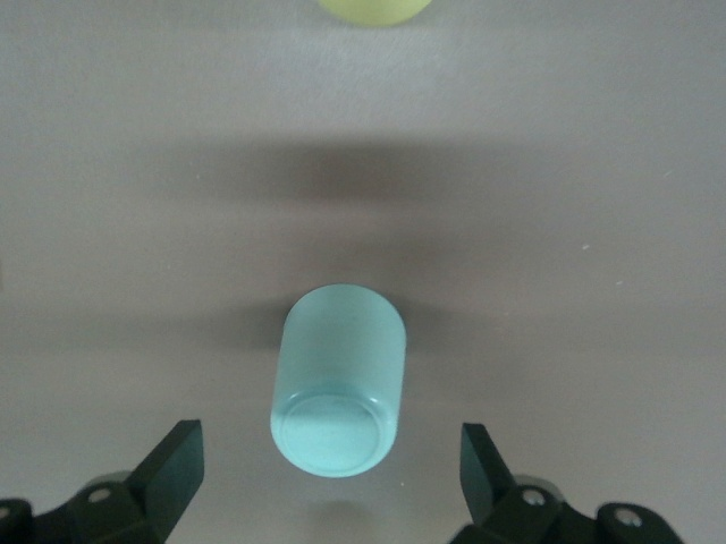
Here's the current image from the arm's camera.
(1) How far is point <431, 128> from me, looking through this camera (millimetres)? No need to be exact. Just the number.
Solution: 225
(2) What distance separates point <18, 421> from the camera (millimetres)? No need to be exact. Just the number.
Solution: 295
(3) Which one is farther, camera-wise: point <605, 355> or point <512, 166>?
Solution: point <605, 355>
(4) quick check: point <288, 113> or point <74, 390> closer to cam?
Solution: point <288, 113>
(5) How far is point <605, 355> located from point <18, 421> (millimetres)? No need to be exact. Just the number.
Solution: 388
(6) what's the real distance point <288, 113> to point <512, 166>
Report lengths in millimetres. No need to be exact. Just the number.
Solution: 119
